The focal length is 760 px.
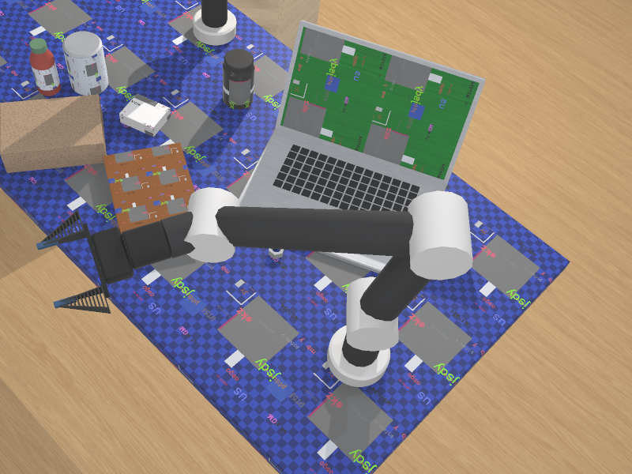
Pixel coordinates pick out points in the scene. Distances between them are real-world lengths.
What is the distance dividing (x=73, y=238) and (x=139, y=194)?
0.935 ft

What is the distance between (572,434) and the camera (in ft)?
7.16

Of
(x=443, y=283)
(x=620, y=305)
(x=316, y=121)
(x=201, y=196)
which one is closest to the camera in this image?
(x=201, y=196)

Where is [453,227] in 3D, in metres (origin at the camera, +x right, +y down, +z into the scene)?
(0.167, -0.012, 0.930)

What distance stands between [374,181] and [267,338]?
1.286 feet

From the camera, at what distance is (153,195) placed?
4.545 feet

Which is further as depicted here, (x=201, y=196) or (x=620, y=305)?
(x=620, y=305)

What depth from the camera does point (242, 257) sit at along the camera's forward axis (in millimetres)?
1366

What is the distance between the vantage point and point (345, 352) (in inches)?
48.17

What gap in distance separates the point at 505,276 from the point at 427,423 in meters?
0.88

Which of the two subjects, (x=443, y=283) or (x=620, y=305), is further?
(x=620, y=305)

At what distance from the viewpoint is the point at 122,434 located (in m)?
2.05

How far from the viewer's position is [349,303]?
1137 millimetres

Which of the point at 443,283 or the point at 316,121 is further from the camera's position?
the point at 316,121

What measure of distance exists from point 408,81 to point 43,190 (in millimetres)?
701

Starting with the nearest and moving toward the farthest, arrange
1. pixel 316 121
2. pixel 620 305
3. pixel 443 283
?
pixel 443 283, pixel 316 121, pixel 620 305

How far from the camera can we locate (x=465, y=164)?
8.891 feet

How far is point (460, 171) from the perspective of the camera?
269.1 cm

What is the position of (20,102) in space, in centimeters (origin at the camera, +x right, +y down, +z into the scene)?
(-55.8, -25.4, 144.0)

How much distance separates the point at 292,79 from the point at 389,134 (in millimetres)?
214

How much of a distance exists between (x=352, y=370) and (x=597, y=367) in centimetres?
135.4

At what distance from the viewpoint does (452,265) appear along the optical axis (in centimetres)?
94.6

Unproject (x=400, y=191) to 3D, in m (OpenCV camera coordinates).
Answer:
(0.163, -0.087, 1.469)
